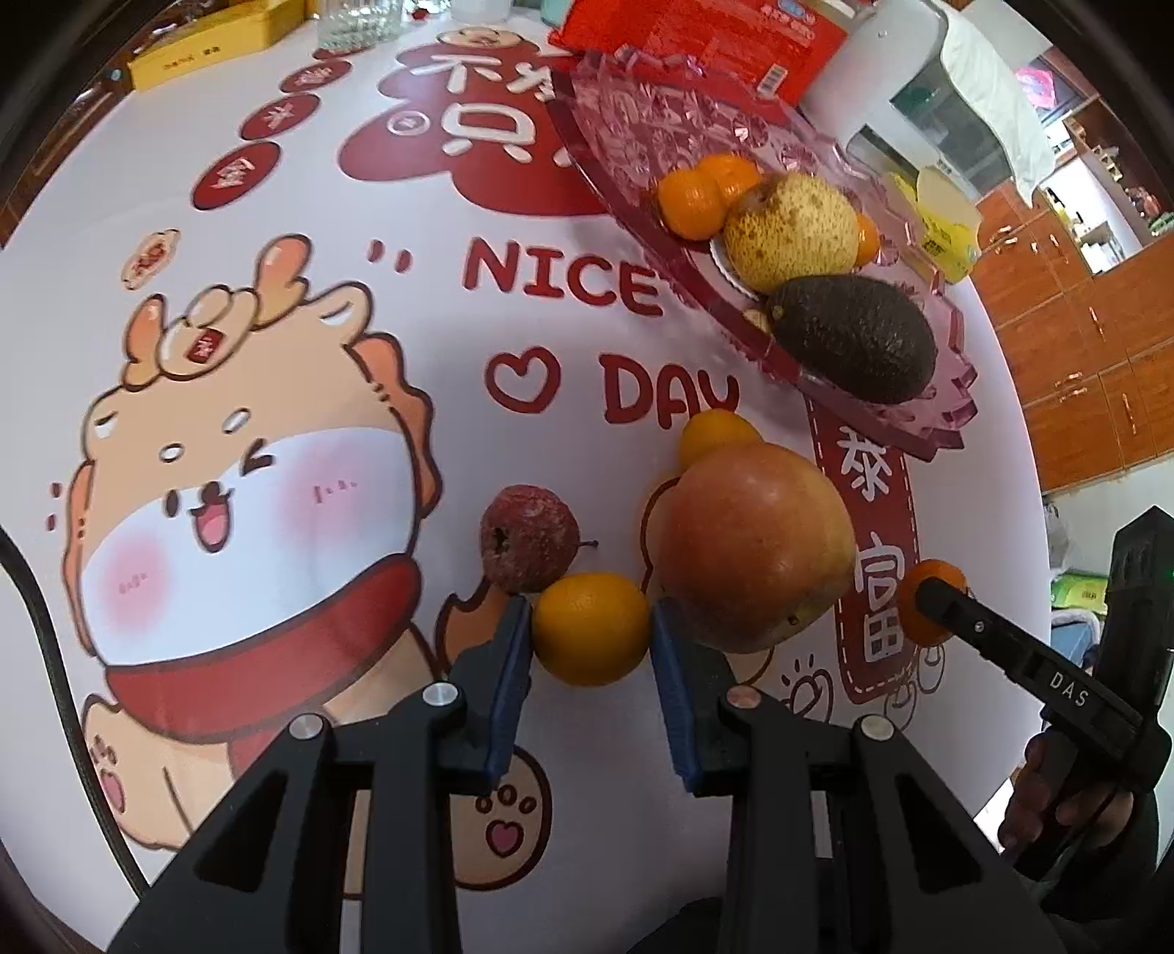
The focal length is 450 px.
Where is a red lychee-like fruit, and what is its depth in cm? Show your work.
Location: (529, 537)
Opposite edges: (486, 578), (563, 502)
Apparent size = √((563 - 486)² + (578 - 502)²) = 108 px
Real size ≈ 3.3 cm
Distance = focal length · real size / apparent size = 450 · 3.3 / 108 = 13.8 cm
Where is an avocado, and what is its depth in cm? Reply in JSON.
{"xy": [855, 338], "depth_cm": 15.1}
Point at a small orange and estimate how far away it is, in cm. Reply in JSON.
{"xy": [591, 629], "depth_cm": 10.7}
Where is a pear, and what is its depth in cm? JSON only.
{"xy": [793, 231], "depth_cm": 16.1}
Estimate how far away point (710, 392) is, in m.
0.197
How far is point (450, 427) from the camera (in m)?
0.155
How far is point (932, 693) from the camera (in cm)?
21.4
